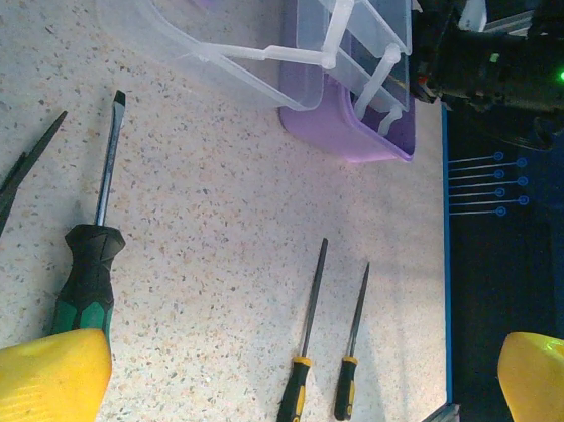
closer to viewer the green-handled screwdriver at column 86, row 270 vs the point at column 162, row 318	The green-handled screwdriver at column 86, row 270.
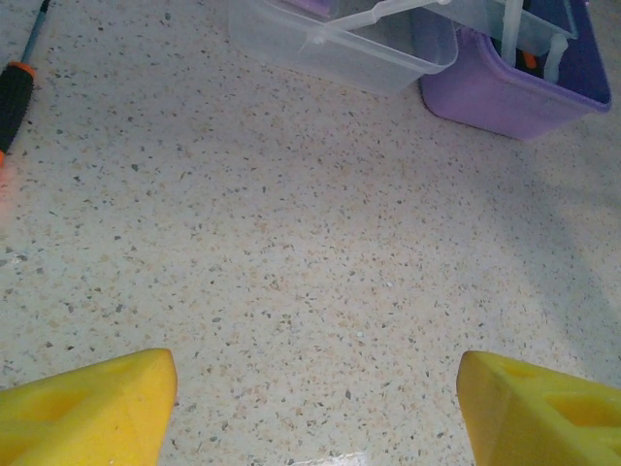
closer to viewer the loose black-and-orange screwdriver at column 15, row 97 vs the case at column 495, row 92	The loose black-and-orange screwdriver.
